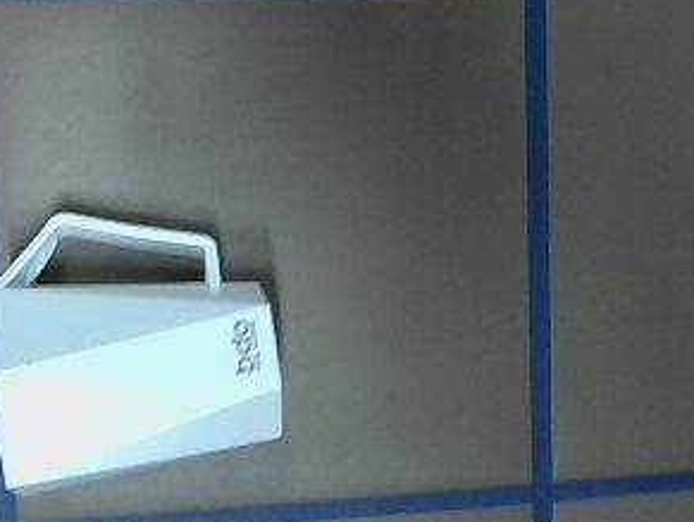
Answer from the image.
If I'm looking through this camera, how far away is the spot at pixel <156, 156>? 0.464 m
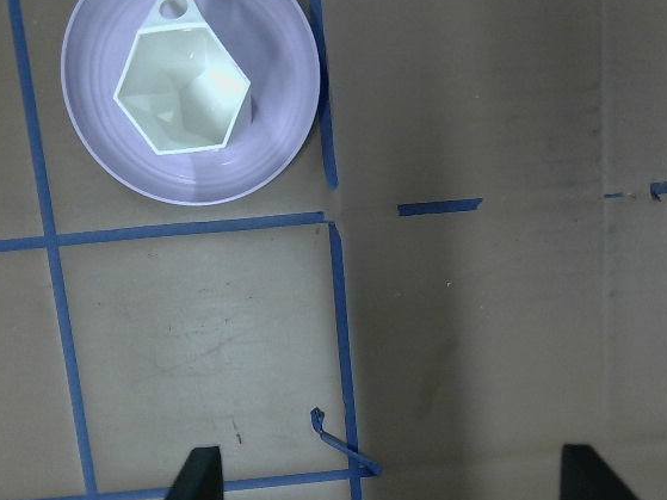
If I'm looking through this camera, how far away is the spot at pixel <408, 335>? 0.493 m
